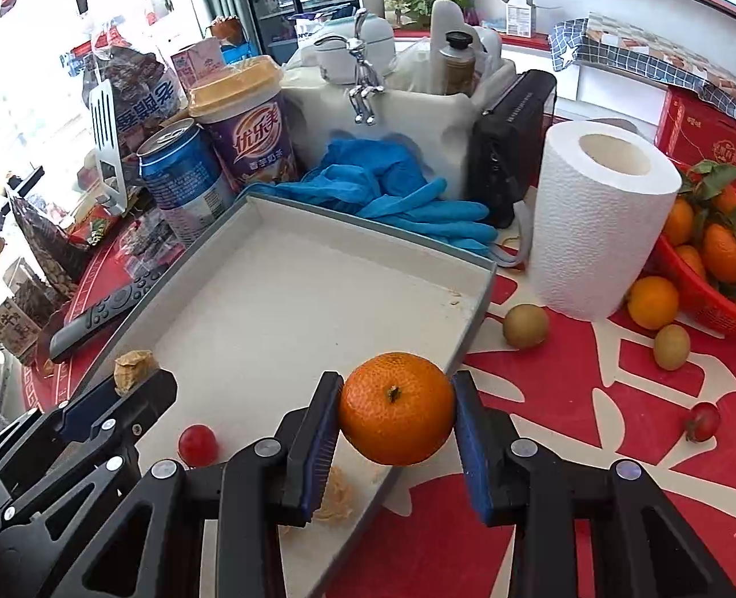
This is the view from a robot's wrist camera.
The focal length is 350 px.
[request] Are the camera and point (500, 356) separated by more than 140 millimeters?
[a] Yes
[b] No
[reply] [a] Yes
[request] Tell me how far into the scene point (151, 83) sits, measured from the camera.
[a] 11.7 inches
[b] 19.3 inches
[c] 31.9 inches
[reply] [a] 11.7 inches
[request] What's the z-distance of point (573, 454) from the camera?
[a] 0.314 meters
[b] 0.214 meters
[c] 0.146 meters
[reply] [c] 0.146 meters
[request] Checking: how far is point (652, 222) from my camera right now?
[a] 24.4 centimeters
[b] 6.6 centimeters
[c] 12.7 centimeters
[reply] [c] 12.7 centimeters
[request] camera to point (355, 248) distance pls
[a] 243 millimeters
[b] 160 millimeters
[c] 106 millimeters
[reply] [a] 243 millimeters
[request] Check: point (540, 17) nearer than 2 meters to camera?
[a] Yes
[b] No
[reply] [a] Yes
